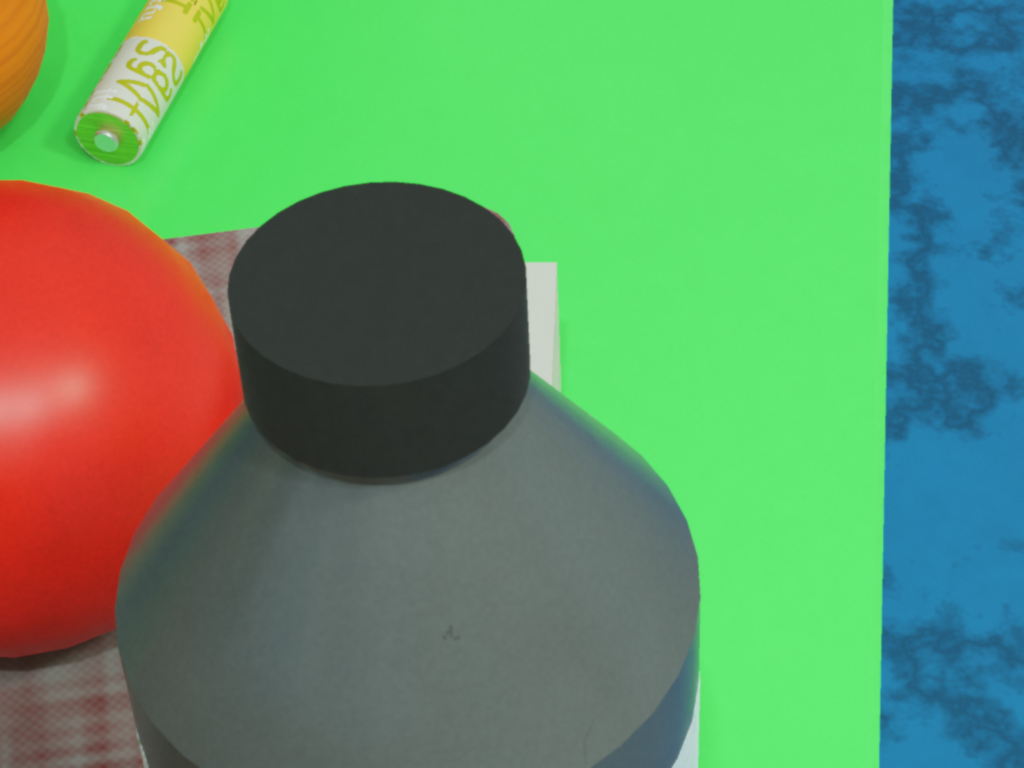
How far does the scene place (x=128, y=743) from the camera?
1.357 feet

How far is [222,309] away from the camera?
1.586 ft

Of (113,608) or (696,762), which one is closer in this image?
(696,762)

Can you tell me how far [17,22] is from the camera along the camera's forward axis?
493mm

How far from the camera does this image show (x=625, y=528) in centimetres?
28.3

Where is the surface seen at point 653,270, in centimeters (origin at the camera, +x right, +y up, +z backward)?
(2.6, 2.1, -48.8)

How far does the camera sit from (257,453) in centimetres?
27.1

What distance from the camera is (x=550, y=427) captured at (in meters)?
0.277

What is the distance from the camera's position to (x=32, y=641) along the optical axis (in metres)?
0.401

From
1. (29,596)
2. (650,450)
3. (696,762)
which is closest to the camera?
(696,762)

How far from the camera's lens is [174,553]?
28.3cm

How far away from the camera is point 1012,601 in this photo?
56.56 inches

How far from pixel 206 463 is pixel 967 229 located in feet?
4.624

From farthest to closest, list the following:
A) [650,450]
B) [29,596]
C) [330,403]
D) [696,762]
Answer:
[650,450]
[29,596]
[696,762]
[330,403]

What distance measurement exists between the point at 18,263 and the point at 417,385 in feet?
0.504

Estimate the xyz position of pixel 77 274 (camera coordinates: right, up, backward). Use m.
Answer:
(-0.065, 0.016, -0.391)

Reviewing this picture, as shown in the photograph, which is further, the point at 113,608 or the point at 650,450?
the point at 650,450

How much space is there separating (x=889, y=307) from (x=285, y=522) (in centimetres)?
136.1

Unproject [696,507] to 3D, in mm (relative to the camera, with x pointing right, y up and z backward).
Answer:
(32, -21, -446)

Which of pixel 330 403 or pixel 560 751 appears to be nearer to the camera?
pixel 330 403

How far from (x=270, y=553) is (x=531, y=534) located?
0.027 metres
